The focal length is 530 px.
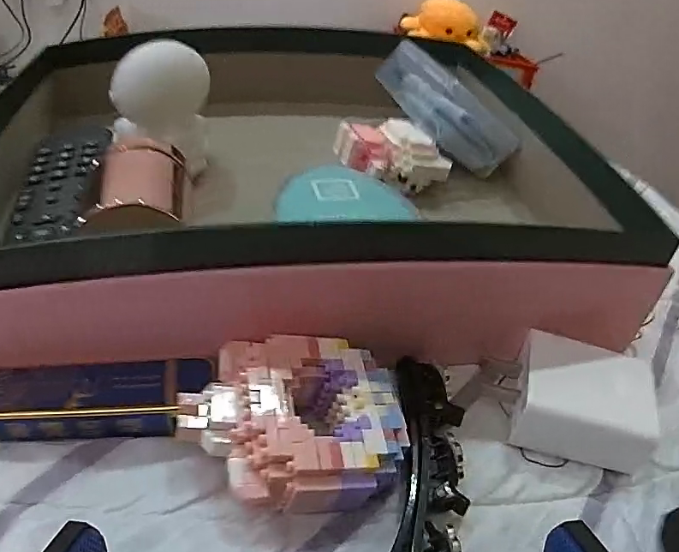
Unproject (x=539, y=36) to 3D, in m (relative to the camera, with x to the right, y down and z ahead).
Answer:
(0.583, -0.730, 1.373)

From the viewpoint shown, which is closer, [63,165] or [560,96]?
[63,165]

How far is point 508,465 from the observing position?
15.5 centimetres

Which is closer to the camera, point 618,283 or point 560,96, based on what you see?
point 618,283

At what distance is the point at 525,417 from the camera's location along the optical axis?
0.154 meters

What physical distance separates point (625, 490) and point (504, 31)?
4.733 feet

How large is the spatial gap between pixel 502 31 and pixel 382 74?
1223 mm

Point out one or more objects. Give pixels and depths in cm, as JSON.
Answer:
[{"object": "black hair clip", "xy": [419, 520], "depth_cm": 12.8}, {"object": "dark blue box", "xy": [85, 399], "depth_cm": 14.2}, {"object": "pink storage box", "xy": [265, 315], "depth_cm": 15.5}, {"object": "white adapter", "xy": [580, 404], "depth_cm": 15.3}, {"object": "pink-and-purple brick model", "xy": [307, 427], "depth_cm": 13.7}]

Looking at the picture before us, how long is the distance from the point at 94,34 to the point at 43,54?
1.113 meters

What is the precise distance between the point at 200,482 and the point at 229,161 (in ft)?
0.608

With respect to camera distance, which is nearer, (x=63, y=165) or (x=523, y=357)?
(x=523, y=357)

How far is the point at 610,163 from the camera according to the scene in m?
0.211

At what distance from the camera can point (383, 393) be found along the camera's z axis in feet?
0.492

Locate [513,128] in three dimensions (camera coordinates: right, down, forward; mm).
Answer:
(99, -88, 287)

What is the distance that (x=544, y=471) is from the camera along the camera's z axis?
154mm

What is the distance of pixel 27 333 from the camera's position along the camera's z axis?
13.9cm

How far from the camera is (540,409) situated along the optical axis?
0.151 meters

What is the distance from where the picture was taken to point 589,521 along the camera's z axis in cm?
14.0
